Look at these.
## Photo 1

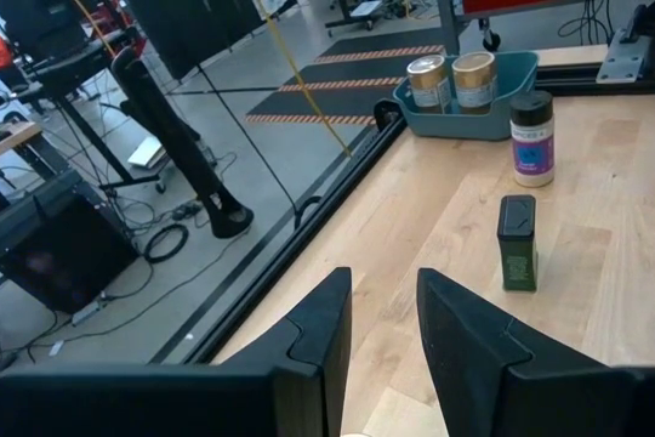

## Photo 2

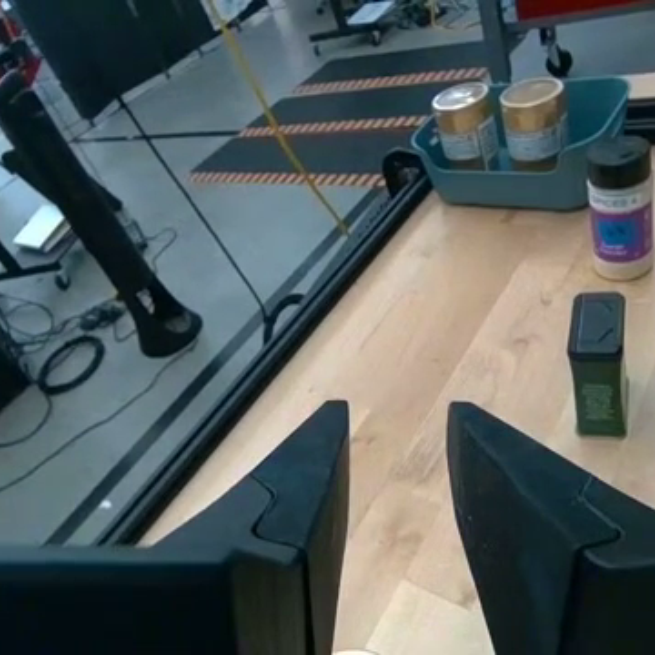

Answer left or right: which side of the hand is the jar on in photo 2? Right
